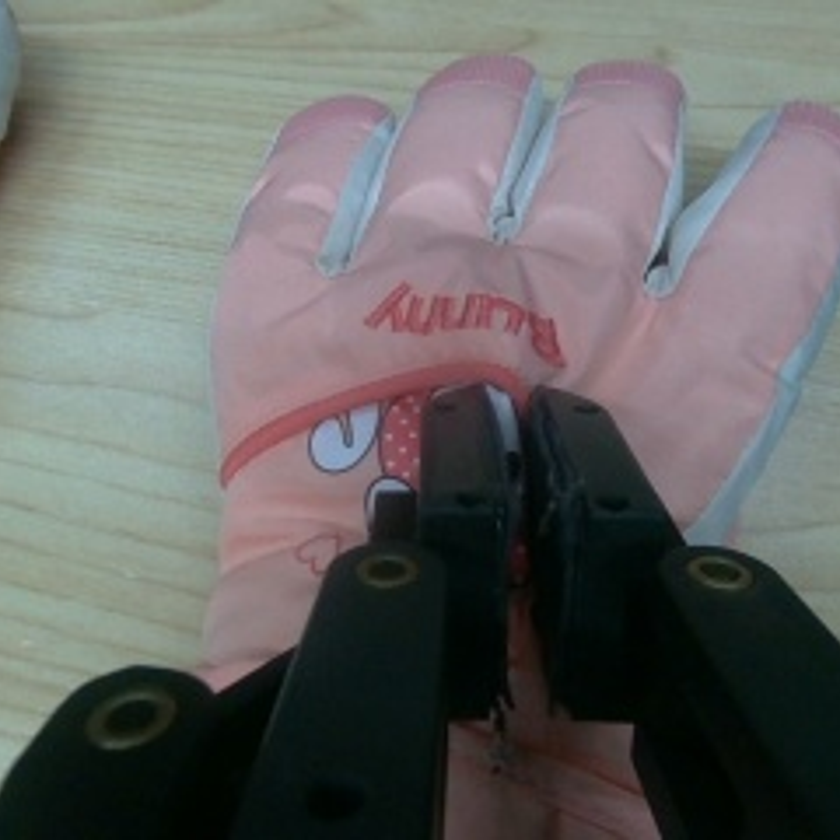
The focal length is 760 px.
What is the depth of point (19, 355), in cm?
16.1
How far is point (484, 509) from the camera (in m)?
0.079
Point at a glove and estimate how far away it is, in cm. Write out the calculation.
Position in the image: (474, 246)
Edges: (216, 365), (797, 387)
Span in pixels = √((797 − 216)² + (387 − 365)²) = 581 px
Actual span ≈ 9.3 cm
Distance = focal length × actual span / span in pixels = 760 × 9.3 / 581 = 12.2 cm
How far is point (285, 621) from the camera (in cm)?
10.2
